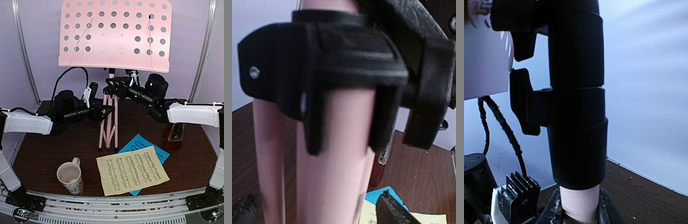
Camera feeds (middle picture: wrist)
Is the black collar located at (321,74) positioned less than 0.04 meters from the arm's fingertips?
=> No
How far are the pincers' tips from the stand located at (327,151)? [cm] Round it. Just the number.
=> 6
